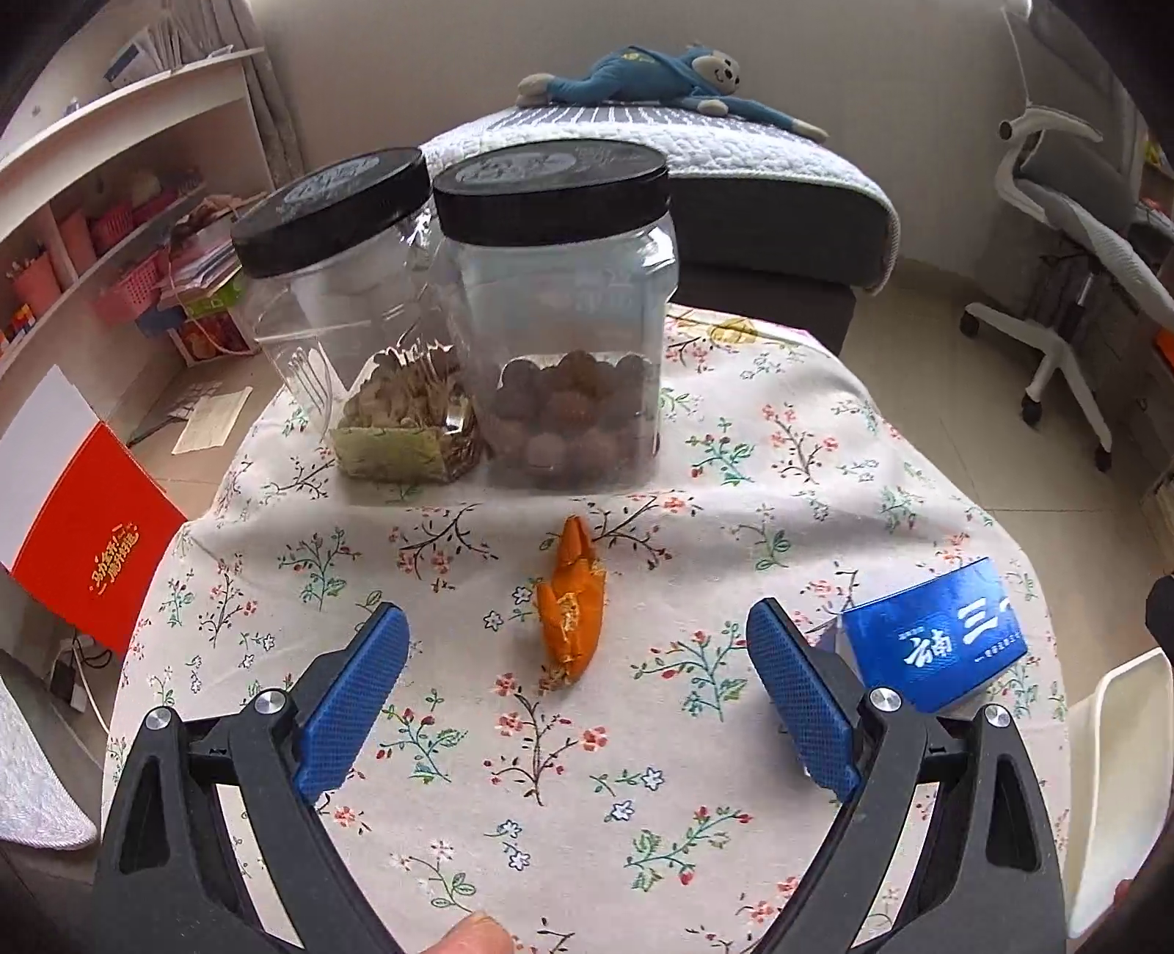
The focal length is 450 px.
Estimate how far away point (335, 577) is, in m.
0.210
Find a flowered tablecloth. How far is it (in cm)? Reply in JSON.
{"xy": [661, 791], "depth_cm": 14.7}
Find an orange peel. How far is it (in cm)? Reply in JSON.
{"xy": [571, 608], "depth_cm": 17.6}
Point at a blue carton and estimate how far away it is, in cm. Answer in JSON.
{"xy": [937, 642], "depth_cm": 13.2}
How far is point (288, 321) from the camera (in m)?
0.151
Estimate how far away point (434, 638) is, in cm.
19.1
